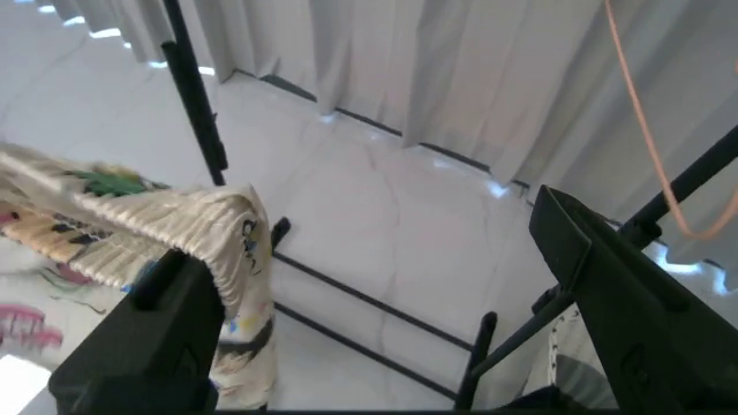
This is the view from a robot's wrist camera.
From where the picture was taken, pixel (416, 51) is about 1256 millimeters away.
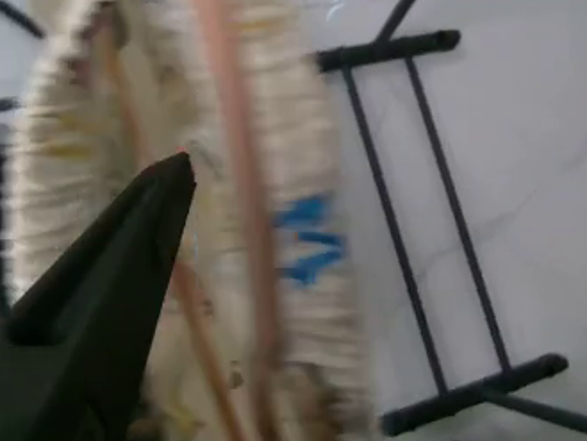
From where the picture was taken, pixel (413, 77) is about 1212 millimeters away.
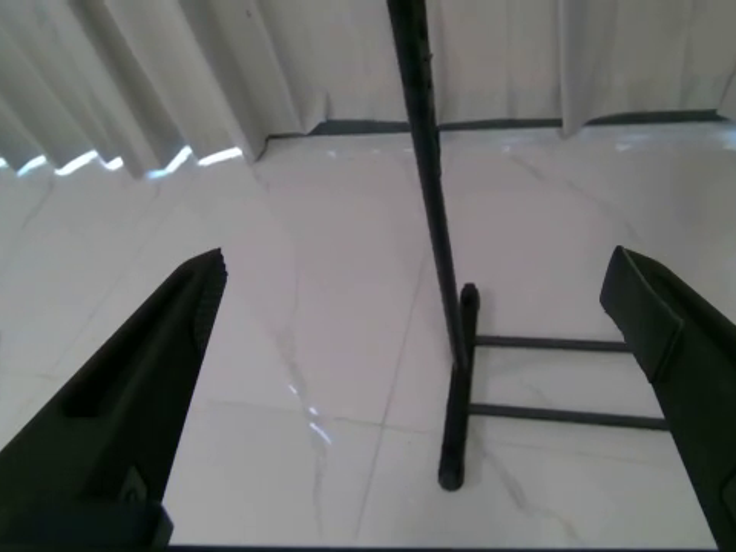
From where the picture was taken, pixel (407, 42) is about 474 millimeters away.
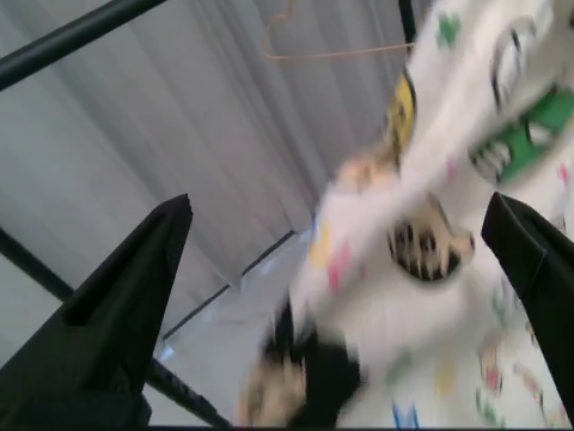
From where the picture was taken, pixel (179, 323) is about 1636 millimeters away.
